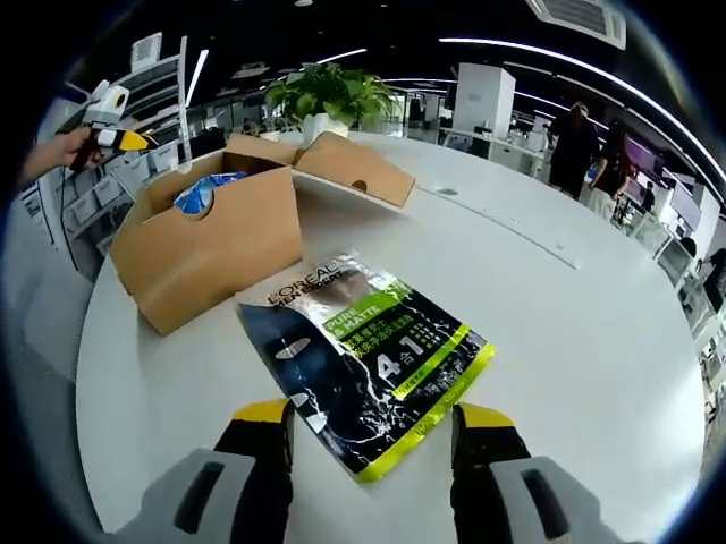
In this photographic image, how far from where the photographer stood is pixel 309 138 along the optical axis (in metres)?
0.599

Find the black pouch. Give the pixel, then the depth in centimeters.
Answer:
(369,351), 14.3 centimeters

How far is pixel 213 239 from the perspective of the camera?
14.2 cm

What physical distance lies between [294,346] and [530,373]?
0.531ft

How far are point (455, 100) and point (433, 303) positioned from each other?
19.938ft

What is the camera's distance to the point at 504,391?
0.126 meters

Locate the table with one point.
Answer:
(590,340)

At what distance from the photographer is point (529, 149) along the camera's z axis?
3.377 m

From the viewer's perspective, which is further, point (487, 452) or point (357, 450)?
point (357, 450)

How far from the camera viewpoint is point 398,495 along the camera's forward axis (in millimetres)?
84

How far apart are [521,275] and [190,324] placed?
1.028ft

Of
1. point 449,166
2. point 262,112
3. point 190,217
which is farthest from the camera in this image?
point 262,112

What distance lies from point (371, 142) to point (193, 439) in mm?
986

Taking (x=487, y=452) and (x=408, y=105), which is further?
(x=408, y=105)

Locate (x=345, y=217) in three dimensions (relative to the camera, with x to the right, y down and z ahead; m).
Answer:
(-0.032, -0.092, 0.286)

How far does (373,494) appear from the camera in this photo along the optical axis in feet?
0.279

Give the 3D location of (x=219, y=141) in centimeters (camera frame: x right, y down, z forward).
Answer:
(-170.3, -168.9, 188.9)

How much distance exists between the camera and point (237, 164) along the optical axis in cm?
26.2

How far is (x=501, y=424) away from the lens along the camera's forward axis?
0.076m
